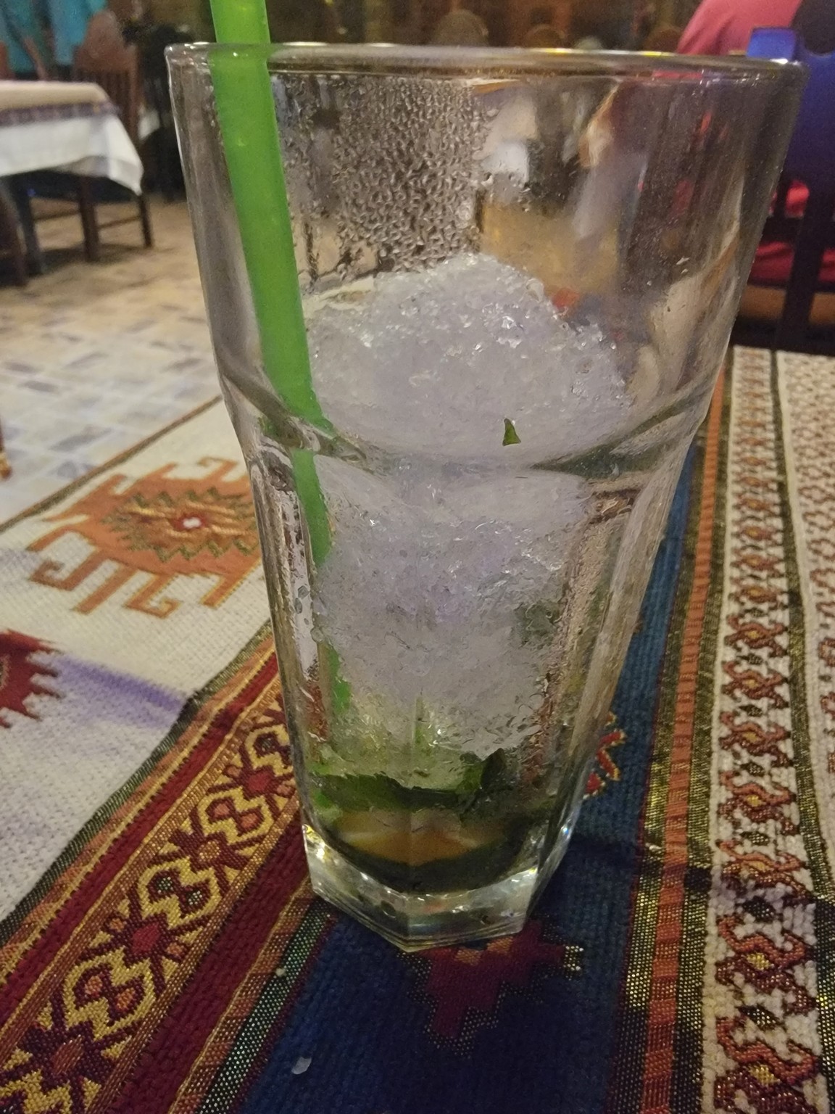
Of pixel (720, 100) and the thick glass bottom, the one nearer the lens is pixel (720, 100).
Of pixel (383, 175) and pixel (727, 906), the one nearer the lens is pixel (383, 175).
The depth of the glass rim is 0.180 m.
From the glass rim located at (496, 60) to the thick glass bottom located at (428, 907) it is 0.155 m.
